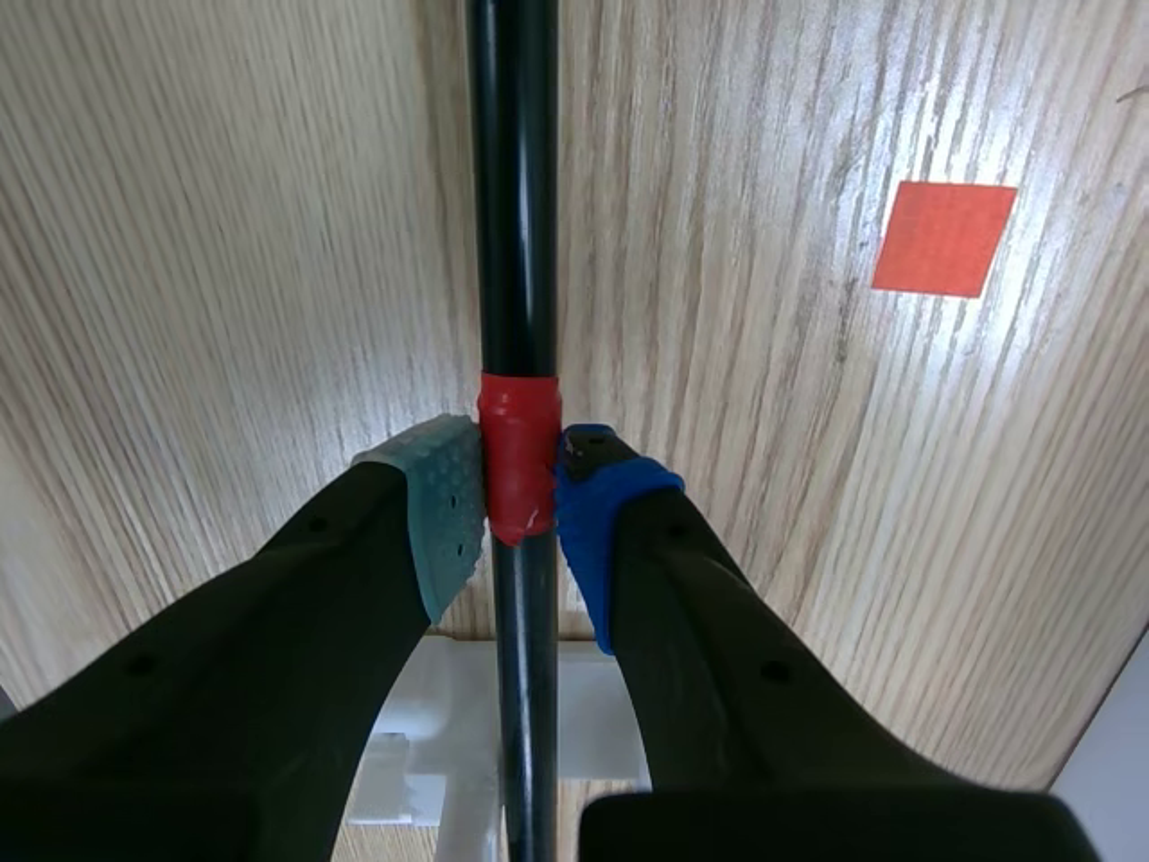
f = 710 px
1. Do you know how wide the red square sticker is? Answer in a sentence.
I'd estimate 1.9cm.
